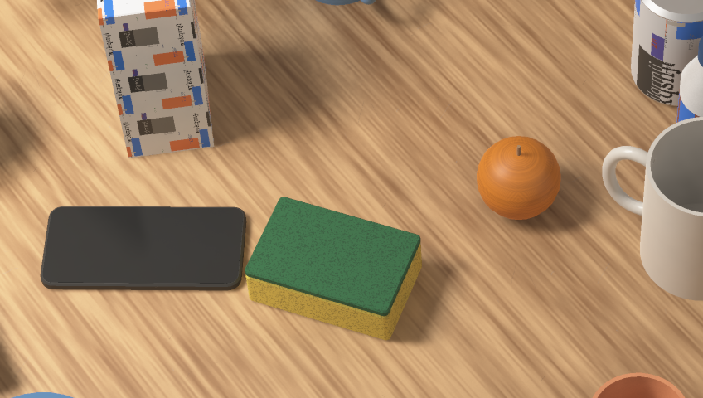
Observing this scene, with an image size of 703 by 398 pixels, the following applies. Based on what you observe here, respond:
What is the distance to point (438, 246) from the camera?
181.5 cm

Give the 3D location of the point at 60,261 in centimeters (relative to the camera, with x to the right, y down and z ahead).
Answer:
(-22.0, 4.7, 181.5)

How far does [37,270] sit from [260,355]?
190 mm

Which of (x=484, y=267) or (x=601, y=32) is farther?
(x=601, y=32)

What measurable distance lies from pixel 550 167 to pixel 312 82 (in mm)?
228

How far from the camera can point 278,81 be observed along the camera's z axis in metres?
1.917

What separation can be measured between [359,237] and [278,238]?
0.196 ft

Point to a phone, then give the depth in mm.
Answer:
(144, 248), 1818 mm

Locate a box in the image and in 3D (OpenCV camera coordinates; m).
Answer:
(157, 74), at (-0.145, -0.093, 1.801)

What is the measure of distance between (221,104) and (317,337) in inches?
9.28

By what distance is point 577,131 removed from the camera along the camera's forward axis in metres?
1.871

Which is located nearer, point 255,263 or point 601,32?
point 255,263

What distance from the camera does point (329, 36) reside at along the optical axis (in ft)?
6.370

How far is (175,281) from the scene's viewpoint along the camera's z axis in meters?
1.799

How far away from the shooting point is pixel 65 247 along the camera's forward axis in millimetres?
1823

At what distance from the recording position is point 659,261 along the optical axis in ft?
5.770

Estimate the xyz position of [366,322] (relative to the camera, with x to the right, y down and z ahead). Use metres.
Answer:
(0.011, 0.090, 1.755)

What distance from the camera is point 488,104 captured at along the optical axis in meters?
1.891
